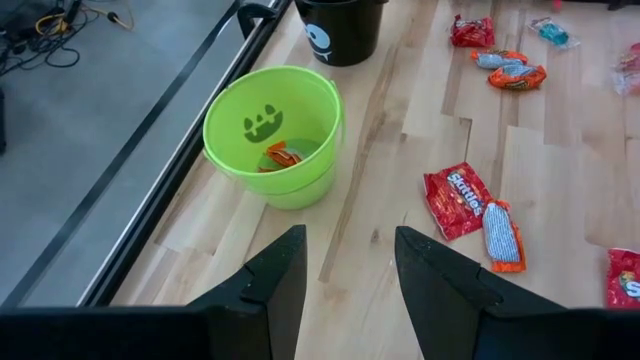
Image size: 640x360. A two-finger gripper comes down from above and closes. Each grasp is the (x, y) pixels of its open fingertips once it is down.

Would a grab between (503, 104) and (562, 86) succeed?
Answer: No

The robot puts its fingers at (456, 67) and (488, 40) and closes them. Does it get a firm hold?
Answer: No

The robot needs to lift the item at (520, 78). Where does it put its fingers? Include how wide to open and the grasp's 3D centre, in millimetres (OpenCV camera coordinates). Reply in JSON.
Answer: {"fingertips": [[482, 84], [531, 61]], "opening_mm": 86, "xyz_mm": [267, -159, 464]}

